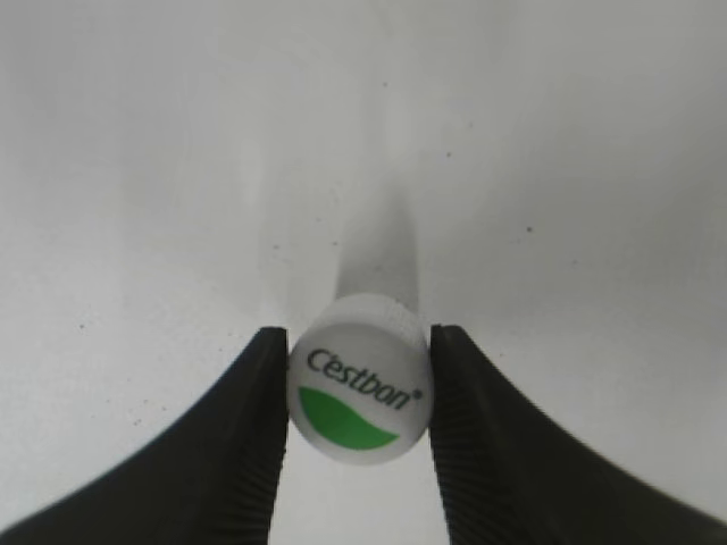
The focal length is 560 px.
> Does the point at 109,313 lie beyond 7 cm of the camera? True or false?
true
> Tell me: the cap seen at 360,390 or the point at 342,509, which is nearer the camera?
the cap seen at 360,390
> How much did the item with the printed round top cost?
The photo doesn't show its price, so I can't tell.
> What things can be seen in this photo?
Two dark gripper fingers, a white round cap with printing, and a pale speckled surface.
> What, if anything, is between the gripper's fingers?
A round white cap, seemingly on a bottle.
> the point at 619,69 further than 30 cm from cam
True or false?
false
